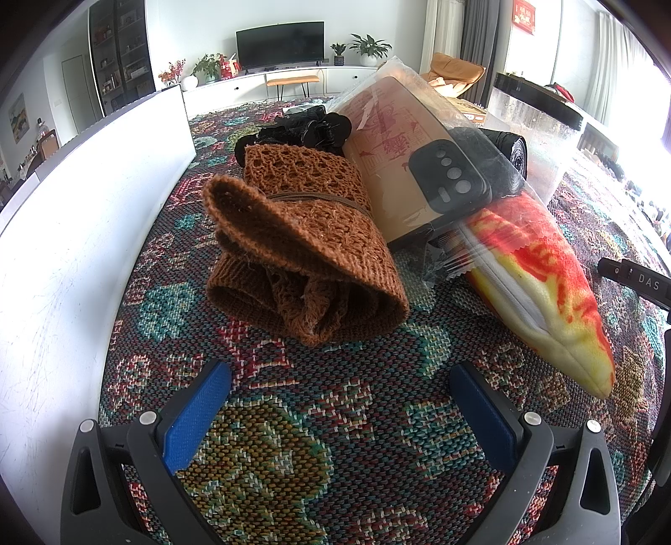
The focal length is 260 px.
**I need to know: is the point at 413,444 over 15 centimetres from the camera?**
no

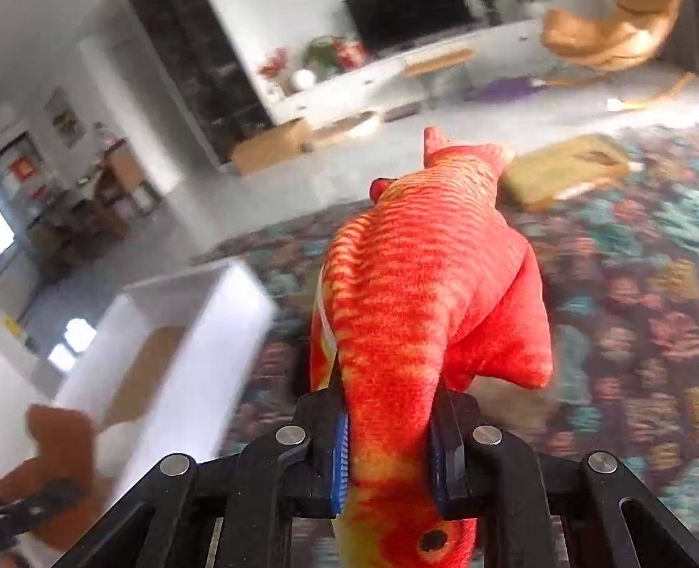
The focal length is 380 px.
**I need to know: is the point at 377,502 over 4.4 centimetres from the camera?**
yes

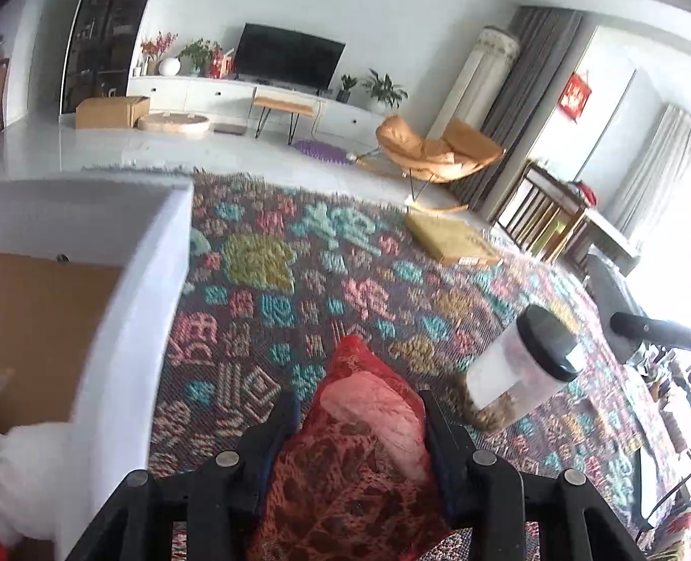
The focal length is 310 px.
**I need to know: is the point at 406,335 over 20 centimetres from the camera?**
yes

